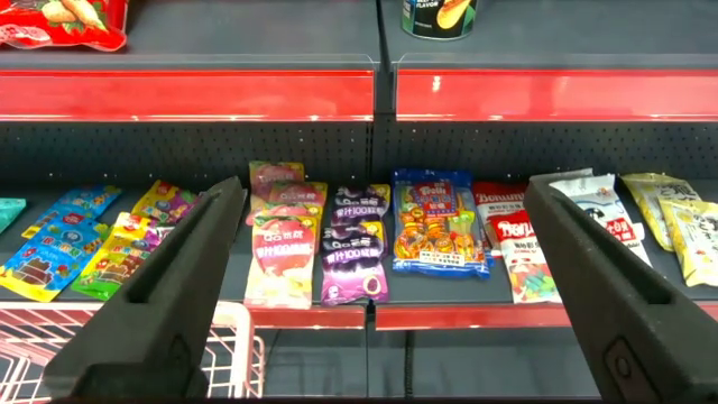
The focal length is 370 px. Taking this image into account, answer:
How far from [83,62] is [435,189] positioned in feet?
1.855

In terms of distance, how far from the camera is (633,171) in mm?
782

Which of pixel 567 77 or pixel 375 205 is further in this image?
pixel 375 205

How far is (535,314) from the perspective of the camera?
0.604m

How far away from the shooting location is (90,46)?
304 millimetres

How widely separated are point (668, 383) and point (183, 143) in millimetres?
762

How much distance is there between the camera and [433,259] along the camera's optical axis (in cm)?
61.5

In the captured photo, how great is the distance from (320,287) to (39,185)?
655 mm

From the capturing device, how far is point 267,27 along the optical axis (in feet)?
1.091

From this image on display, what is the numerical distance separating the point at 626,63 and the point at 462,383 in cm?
82.5

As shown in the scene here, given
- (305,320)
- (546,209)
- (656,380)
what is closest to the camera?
(656,380)

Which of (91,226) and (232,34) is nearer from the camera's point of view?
(232,34)

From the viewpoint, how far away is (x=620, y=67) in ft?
0.895

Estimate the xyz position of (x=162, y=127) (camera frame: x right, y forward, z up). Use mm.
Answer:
(-367, 670, 155)

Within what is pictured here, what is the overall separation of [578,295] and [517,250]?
577mm

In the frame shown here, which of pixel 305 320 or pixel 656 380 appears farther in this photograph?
pixel 305 320

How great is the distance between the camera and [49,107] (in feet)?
0.974

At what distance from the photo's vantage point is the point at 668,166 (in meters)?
0.777

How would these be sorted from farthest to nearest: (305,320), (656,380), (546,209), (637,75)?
(305,320) → (637,75) → (546,209) → (656,380)

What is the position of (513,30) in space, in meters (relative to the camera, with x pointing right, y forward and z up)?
(0.134, 0.315, 0.157)

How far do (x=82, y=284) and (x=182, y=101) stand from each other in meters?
0.504

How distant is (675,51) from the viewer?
0.914 ft

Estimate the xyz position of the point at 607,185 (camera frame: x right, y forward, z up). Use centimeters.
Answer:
(48.0, 70.4, 4.9)
